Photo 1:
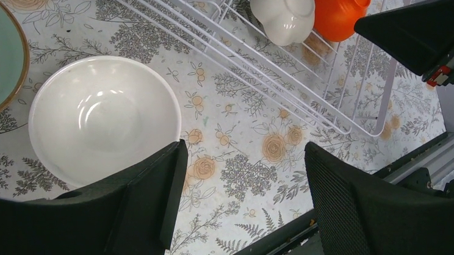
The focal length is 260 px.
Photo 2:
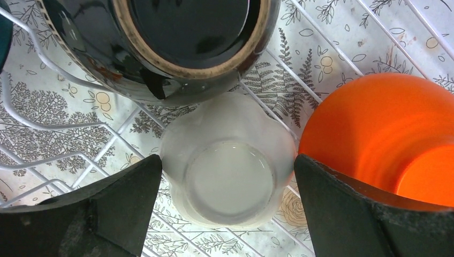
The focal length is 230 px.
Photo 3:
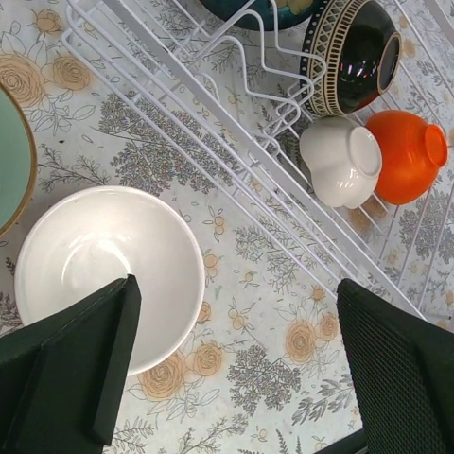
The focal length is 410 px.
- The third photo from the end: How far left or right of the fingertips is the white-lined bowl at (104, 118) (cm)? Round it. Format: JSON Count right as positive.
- {"right_cm": -15}
